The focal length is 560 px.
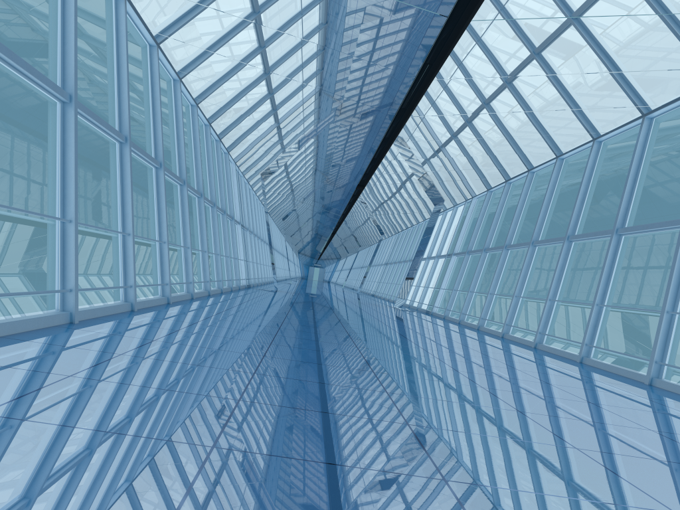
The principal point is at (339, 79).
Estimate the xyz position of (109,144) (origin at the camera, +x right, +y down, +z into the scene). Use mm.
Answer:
(-11546, 3243, 28213)

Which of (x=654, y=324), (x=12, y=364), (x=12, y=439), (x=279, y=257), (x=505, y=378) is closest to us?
(x=12, y=439)

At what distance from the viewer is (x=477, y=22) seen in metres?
6.13

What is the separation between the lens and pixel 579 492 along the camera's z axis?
2522 millimetres

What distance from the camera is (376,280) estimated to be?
3945 centimetres

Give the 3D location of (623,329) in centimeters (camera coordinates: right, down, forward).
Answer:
(1517, 1332, 3004)

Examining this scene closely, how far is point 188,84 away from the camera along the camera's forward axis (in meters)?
12.8

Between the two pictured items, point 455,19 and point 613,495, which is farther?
point 455,19

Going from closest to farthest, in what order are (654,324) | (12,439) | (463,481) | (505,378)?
(12,439) < (463,481) < (505,378) < (654,324)

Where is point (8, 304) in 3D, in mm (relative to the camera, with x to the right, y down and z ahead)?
(-15996, 10856, 27168)

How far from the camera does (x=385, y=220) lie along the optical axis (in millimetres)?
29638

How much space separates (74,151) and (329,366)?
3.42 meters

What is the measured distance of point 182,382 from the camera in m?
3.59

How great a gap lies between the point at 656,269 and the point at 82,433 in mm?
37165

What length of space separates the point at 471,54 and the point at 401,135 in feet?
14.2

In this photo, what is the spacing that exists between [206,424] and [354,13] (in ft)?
15.7

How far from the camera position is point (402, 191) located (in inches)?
755

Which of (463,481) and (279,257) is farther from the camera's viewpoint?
(279,257)

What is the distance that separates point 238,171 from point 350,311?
10.4 metres

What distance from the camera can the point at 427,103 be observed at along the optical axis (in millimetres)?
9064

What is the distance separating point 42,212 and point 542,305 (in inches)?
1010

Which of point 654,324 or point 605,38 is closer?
point 605,38

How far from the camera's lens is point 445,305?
111 feet
